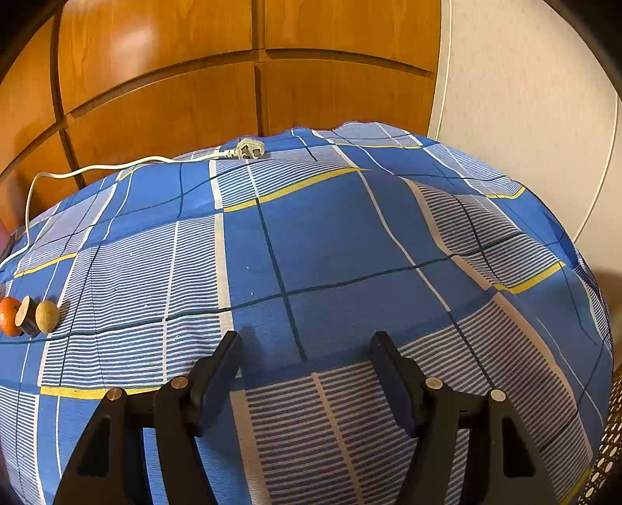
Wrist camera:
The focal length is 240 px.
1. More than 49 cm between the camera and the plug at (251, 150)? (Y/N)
N
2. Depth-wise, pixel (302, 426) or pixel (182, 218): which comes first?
pixel (302, 426)
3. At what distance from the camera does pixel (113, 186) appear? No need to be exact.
26 cm
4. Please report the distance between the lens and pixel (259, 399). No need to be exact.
10 cm
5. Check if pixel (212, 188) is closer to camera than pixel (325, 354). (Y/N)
N
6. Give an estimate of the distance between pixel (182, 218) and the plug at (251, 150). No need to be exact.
13 cm
